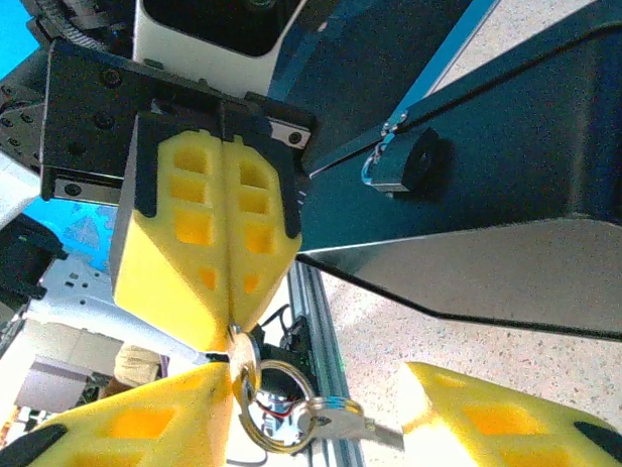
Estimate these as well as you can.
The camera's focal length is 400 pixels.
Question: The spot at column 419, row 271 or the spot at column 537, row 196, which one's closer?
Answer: spot at column 537, row 196

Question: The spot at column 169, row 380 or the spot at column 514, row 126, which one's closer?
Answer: spot at column 169, row 380

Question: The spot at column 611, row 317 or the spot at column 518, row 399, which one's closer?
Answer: spot at column 518, row 399

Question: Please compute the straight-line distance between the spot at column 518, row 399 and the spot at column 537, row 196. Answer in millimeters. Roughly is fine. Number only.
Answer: 84

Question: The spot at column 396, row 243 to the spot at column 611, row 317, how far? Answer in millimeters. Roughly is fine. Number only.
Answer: 130

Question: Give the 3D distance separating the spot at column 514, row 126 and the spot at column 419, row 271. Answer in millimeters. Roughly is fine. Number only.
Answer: 109

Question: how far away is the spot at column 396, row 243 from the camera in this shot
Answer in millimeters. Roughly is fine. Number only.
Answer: 195

